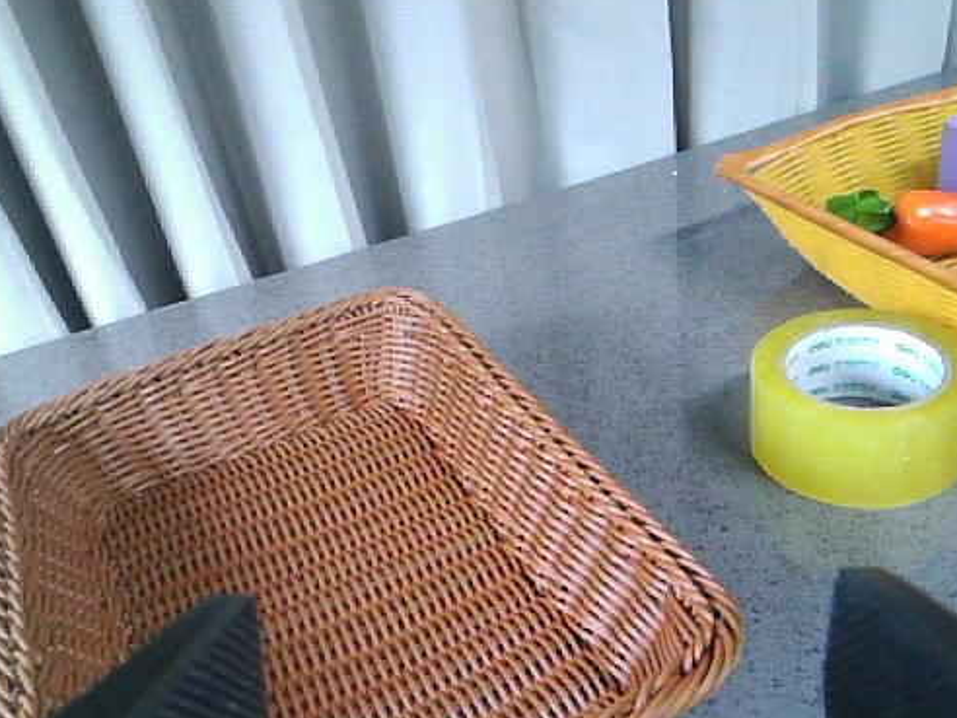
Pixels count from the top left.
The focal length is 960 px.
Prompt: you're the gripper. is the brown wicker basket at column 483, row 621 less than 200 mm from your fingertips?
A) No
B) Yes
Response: A

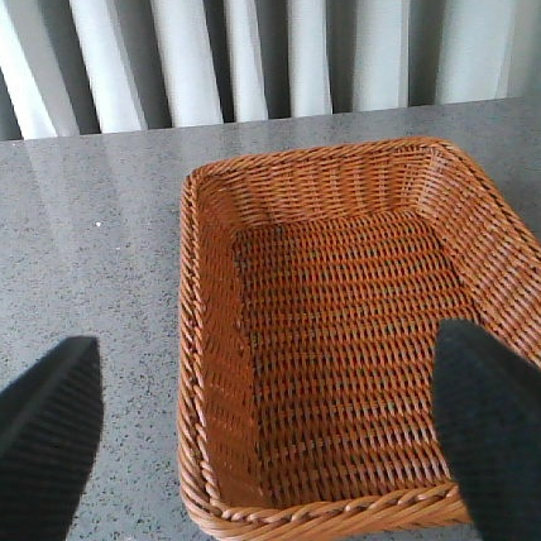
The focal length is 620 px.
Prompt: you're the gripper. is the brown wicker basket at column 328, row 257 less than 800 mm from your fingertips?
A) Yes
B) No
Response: A

